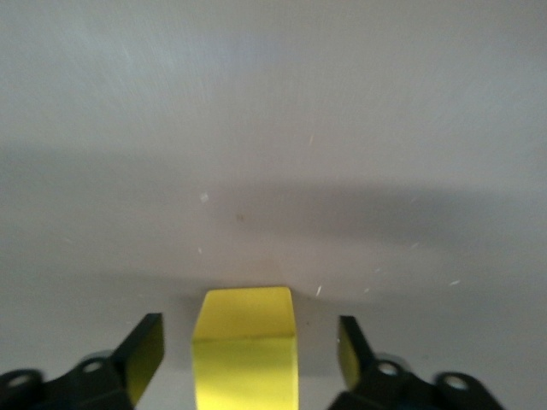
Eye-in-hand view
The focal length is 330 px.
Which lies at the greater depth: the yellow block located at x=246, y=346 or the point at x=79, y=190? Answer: point at x=79, y=190
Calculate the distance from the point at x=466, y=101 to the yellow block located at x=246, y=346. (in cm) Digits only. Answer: 16.6
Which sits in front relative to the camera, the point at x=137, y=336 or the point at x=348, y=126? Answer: point at x=137, y=336
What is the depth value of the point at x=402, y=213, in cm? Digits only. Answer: 18.7
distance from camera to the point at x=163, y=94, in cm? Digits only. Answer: 17.5
